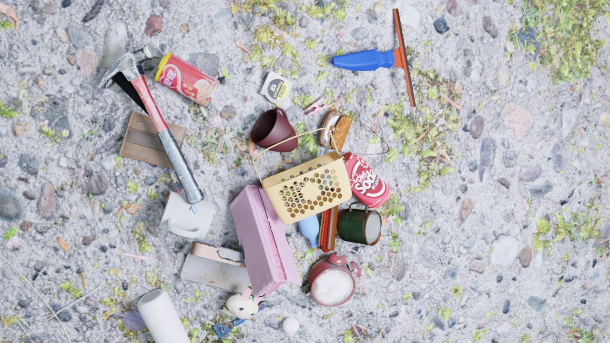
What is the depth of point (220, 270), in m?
0.950
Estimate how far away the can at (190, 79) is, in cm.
92.3
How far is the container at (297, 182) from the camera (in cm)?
95.3
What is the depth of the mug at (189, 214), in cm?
93.4
